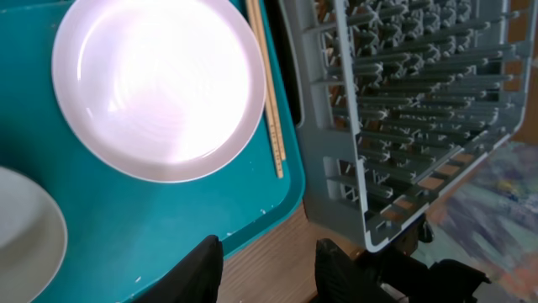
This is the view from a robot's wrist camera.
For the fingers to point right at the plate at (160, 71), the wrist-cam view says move up.
